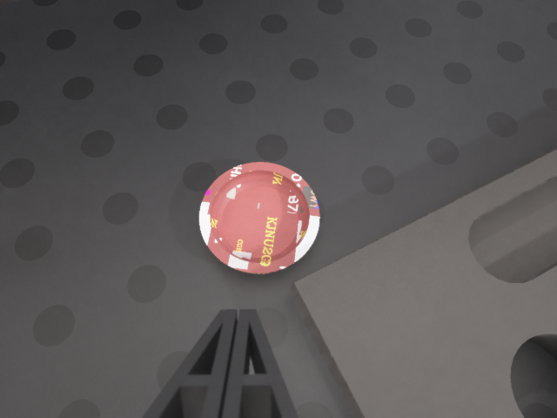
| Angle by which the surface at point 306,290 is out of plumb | 90° |
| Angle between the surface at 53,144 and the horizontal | 0° |
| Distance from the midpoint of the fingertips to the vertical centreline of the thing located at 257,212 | 6 centimetres |
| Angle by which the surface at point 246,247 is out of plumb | 90° |
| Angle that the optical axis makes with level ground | 66° |
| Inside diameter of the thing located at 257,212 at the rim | 5 centimetres |
